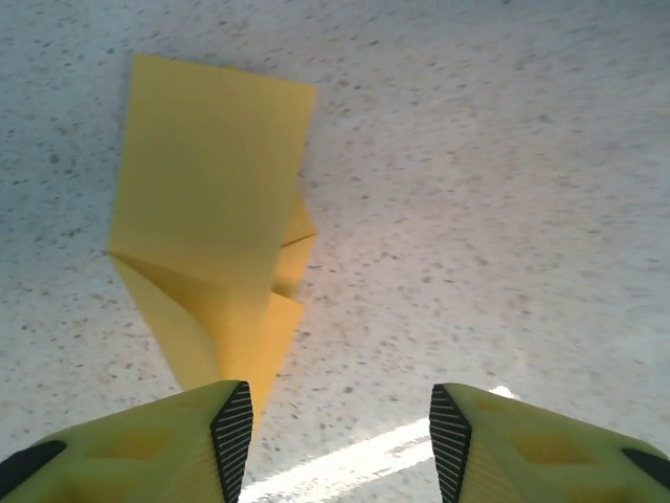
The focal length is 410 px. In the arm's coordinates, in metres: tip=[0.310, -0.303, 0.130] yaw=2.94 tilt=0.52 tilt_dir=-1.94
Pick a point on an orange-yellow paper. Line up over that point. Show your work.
Orange-yellow paper: at (213, 236)
Going straight down, the gripper lands at: (319, 325)
Offset right in the picture ≈ -0.054 m
Offset up in the picture ≈ 0.046 m
Picture right, in the arm's axes = (cos(yaw), sin(yaw)) = (cos(2.94), sin(2.94)) = (-0.980, 0.200)
Picture up, in the arm's axes = (-sin(yaw), cos(yaw)) = (-0.200, -0.980)
Move = offset right * picture right + offset up * picture up = -0.054 * (-0.980, 0.200) + 0.046 * (-0.200, -0.980) = (0.044, -0.056) m
New position = tip + move = (0.310, -0.303) + (0.044, -0.056) = (0.354, -0.359) m
Distance to move = sqrt(0.044^2 + (-0.056)^2) = 0.071 m
Lined up already (within 0.02 m)? 0.071 >= 0.02, so no
